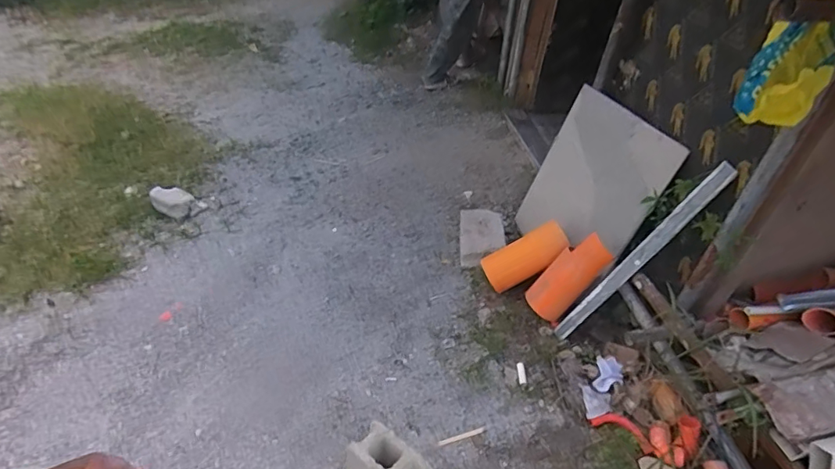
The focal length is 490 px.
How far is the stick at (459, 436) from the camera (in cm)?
162.0
